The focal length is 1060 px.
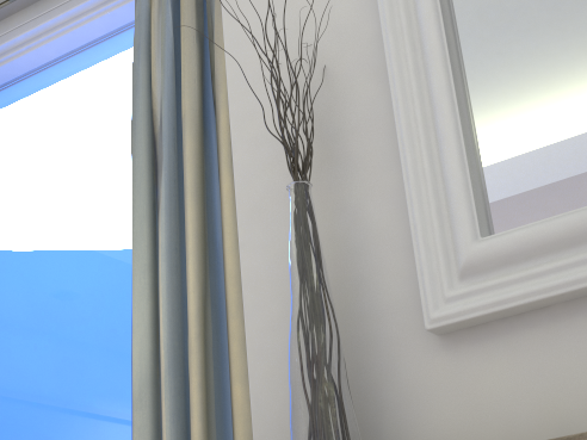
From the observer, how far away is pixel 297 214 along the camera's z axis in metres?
1.19

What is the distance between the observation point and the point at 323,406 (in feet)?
3.55

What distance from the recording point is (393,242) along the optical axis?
119 cm

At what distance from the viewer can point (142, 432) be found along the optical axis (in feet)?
5.62

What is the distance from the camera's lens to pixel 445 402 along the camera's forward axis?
1098 millimetres

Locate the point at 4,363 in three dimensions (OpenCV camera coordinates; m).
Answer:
(-0.59, 0.29, 2.18)

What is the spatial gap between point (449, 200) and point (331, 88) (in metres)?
0.26

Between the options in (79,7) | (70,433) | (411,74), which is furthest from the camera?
(79,7)

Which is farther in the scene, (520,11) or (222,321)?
(222,321)

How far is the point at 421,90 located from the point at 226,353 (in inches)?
26.8

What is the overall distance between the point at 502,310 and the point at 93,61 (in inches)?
57.5

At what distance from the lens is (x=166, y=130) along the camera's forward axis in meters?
1.88

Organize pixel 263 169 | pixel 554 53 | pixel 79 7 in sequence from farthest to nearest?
pixel 79 7, pixel 263 169, pixel 554 53

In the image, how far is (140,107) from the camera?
194 centimetres

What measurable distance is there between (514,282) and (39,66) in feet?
5.27

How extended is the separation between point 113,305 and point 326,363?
102 cm

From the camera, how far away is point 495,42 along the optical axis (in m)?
1.18

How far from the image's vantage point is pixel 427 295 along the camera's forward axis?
3.64 ft

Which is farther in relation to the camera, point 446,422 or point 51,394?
point 51,394

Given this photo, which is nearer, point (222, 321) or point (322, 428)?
point (322, 428)

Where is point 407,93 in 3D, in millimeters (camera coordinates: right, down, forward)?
(131, -145, 1205)

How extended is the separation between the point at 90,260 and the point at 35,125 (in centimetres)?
40

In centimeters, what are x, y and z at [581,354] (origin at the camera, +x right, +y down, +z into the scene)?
(28, 13, 103)
